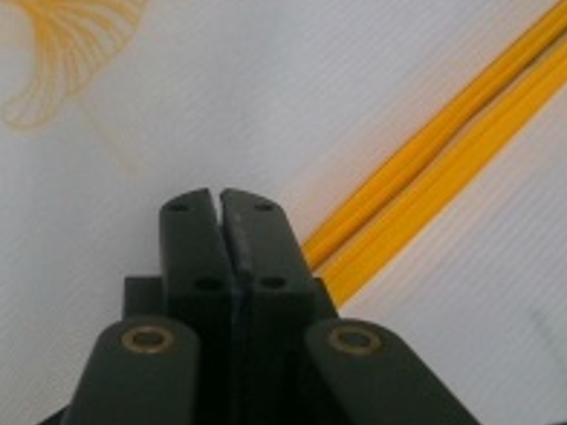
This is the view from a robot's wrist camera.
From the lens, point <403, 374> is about 7 cm away.
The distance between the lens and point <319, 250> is 12 cm.
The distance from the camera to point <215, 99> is 13 cm.
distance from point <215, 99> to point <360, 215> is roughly 4 cm
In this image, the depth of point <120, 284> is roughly 12 cm.
